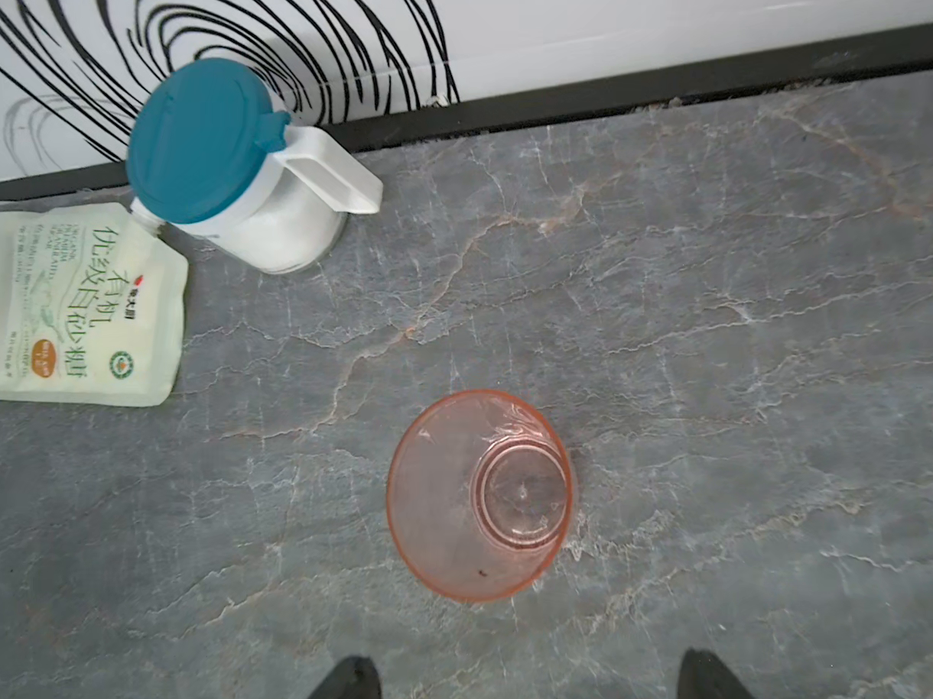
The arm must reach the teal lid, starting from the pale sugar pouch; which direction across the image is that, right or left?
right
Suppose the teal lid leans over sideways onto the pale sugar pouch. Which side of the teal lid should be propped, left or right, camera's view?
left
Suppose the photo is turned upside down. Does the pale sugar pouch end up nearer the top than the teal lid?
yes
